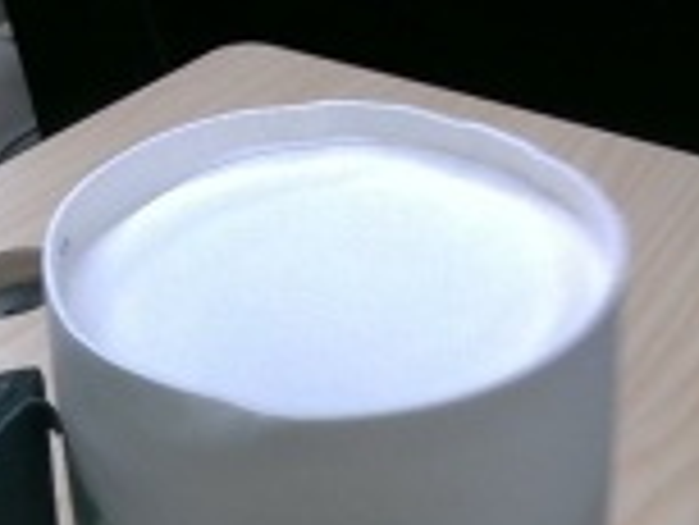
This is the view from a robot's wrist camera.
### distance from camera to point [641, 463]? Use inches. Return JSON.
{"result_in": 12.6}

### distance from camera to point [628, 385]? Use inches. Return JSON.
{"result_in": 13.9}

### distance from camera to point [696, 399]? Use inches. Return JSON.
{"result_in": 13.6}

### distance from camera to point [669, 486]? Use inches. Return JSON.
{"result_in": 12.3}

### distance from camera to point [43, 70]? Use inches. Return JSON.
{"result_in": 60.1}

